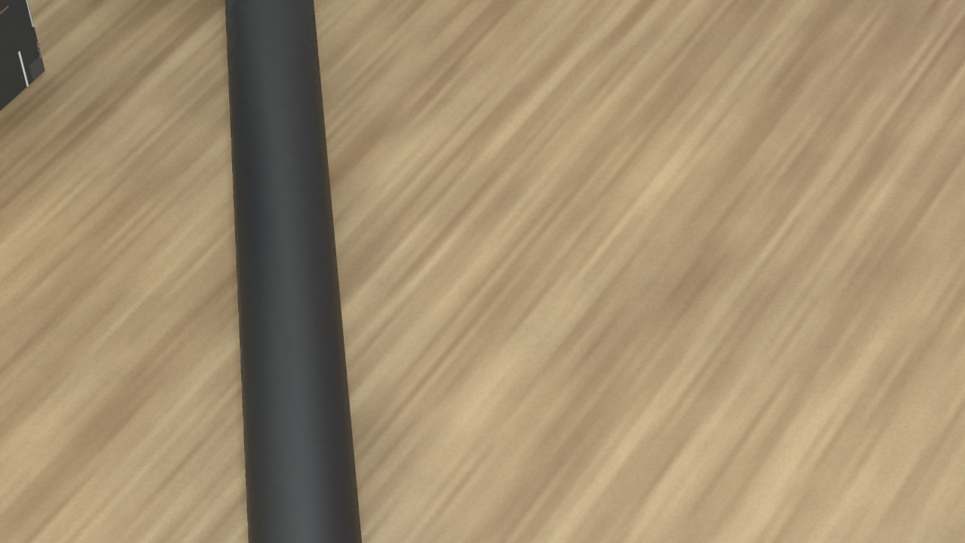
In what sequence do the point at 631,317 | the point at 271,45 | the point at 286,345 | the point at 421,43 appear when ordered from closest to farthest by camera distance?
the point at 286,345 → the point at 631,317 → the point at 271,45 → the point at 421,43

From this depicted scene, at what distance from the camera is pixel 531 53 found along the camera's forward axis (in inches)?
23.32

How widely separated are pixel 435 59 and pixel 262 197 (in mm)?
92

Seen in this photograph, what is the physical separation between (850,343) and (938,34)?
122mm

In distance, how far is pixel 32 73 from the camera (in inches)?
23.17

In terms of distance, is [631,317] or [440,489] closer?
[440,489]

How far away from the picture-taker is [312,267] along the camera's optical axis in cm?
50.5

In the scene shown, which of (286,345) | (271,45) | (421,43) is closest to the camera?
(286,345)

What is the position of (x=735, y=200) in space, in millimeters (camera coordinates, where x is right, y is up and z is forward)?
(67, 19, 549)

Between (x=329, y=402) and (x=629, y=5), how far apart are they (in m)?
0.184

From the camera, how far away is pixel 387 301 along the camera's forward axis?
529 millimetres

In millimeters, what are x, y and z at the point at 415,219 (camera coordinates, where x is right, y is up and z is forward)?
(-18, 14, 548)

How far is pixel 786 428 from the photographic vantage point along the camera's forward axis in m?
0.496

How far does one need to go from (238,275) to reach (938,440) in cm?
17.4

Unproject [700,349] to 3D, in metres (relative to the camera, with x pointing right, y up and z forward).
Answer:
(0.054, -0.019, 0.514)

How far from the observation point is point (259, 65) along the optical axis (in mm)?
554

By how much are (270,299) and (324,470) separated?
0.175 feet

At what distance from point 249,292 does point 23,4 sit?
12.6 centimetres

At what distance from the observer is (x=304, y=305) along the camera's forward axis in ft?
1.625

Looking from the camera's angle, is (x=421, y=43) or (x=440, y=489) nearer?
(x=440, y=489)

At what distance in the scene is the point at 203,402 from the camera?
50.8cm

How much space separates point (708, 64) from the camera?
1.925 feet

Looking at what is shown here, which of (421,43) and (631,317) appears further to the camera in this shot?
(421,43)
